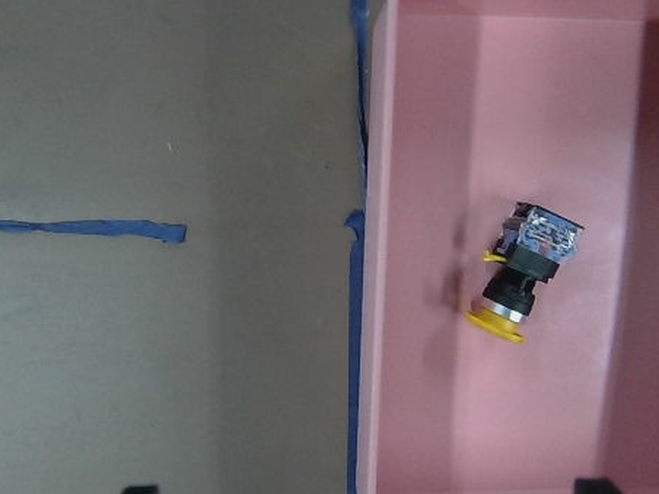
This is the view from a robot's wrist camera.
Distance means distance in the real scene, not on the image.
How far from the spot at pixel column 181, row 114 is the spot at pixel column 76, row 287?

0.120 meters.

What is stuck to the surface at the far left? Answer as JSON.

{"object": "strip of blue tape"}

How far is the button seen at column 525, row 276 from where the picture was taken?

0.387 meters.

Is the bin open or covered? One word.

Open

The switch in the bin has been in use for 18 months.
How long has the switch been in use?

18 months

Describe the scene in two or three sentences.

A pink bin sits on the right side of a grey-brown surface, holding a push-button switch with a yellow cap, a black body and a clear-covered block at its end. Strips of blue tape are stuck to the surface, one running along the bin's edge and another reaching in from the left.

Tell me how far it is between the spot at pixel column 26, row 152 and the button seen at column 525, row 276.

0.291 meters.

